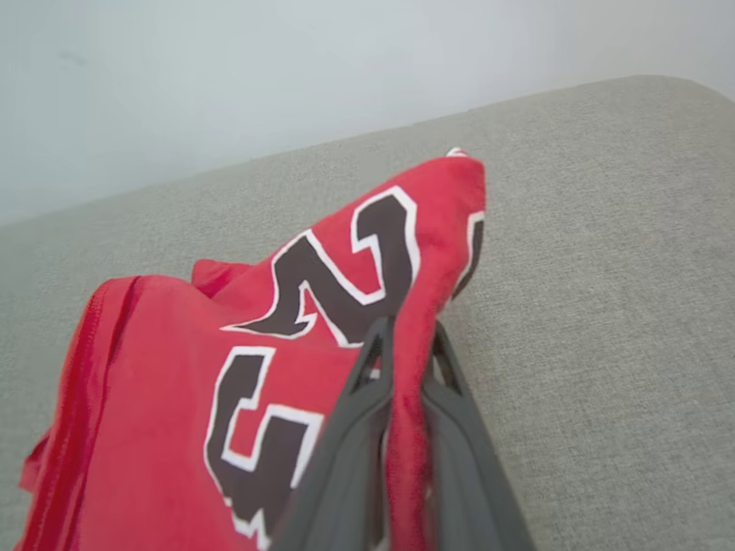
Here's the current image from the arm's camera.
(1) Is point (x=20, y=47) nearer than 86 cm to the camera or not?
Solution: yes
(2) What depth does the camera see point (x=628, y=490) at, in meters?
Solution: I'd say 0.136 m.
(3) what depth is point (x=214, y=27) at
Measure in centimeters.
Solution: Looks like 50.0 cm.
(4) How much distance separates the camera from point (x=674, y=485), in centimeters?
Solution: Depth: 13.3 cm.
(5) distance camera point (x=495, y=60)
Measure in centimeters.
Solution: Point (x=495, y=60) sits about 51.1 cm away.
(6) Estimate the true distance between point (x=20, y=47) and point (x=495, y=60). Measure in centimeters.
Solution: Around 55.5 cm.
